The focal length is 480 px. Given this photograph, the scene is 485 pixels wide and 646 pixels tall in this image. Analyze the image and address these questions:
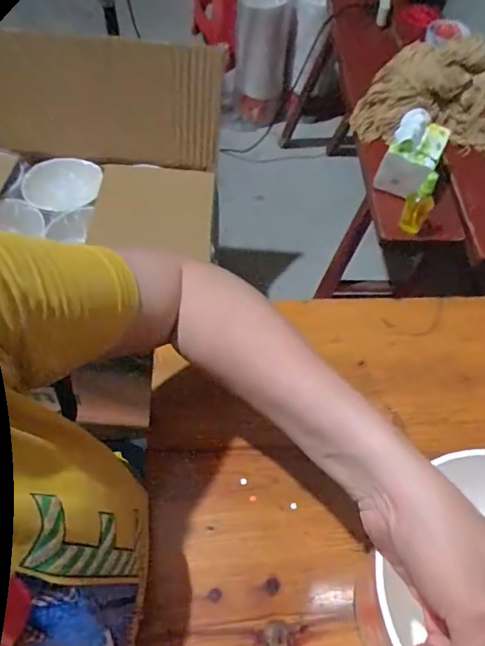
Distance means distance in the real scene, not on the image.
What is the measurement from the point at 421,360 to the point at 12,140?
38.24 inches

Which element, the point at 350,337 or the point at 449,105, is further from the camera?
the point at 449,105

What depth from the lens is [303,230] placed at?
1.811 metres

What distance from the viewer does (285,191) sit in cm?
184.6

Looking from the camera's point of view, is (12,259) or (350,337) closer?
(12,259)

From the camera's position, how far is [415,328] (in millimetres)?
553

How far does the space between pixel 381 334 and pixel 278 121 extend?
141.9 centimetres

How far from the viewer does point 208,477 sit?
0.436m

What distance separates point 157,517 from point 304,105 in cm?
164.5

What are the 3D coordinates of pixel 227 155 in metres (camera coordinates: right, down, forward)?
(-0.056, -0.633, 1.813)

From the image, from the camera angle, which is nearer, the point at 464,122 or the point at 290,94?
the point at 464,122

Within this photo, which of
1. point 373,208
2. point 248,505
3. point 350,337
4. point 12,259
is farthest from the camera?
point 373,208

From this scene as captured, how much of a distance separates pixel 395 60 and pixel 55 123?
29.65 inches

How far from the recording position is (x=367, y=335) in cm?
54.7

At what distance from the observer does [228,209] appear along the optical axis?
5.790 ft

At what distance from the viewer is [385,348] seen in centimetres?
54.4

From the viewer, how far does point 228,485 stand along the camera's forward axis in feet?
1.420

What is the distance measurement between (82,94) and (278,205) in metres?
1.007

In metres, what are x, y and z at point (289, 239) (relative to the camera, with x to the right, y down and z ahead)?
(0.177, -0.313, 1.813)

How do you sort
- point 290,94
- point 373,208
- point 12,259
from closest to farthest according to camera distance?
1. point 12,259
2. point 373,208
3. point 290,94

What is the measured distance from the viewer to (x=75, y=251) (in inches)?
12.14

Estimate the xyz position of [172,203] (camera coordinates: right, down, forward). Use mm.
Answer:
(-158, -270, 1090)

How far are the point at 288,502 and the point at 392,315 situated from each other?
24.7 cm
